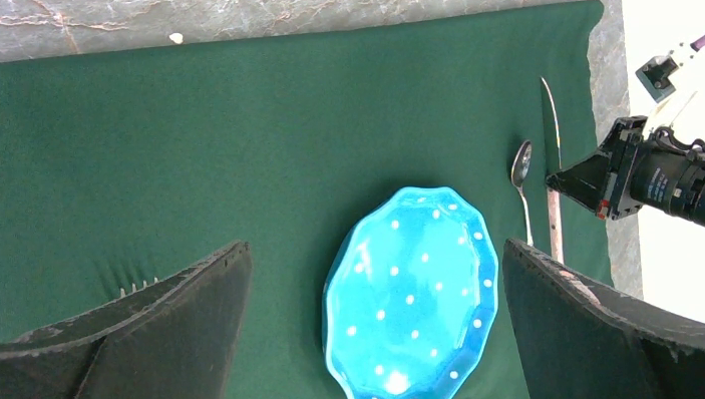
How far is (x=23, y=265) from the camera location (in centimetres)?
22.3

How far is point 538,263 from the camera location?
0.374 ft

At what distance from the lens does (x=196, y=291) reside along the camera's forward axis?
0.107m

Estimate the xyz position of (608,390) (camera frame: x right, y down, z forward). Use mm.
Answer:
(47, 35, 77)

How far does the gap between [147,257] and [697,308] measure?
0.826 metres

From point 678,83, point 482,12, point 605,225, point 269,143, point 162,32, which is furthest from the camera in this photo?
point 605,225

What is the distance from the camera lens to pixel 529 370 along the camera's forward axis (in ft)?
0.390

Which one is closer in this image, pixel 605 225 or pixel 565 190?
pixel 565 190

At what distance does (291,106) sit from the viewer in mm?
301

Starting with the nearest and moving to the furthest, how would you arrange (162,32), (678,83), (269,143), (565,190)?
(162,32), (269,143), (678,83), (565,190)

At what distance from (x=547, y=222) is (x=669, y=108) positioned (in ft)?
0.585

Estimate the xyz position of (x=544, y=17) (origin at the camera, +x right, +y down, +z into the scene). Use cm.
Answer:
(21.7, -20.7, 47.3)

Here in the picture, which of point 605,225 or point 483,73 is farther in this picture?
point 605,225

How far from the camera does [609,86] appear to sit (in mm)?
592

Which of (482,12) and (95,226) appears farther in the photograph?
(482,12)

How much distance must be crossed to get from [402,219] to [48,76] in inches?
9.80

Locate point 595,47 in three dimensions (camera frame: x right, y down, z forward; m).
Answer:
(0.330, -0.207, 0.563)

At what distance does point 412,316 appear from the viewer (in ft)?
1.227

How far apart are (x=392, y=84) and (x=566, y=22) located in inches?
11.64

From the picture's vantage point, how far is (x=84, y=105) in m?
0.232

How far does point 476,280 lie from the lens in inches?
16.42

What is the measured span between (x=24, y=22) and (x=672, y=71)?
1.542ft

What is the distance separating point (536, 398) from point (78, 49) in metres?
0.267
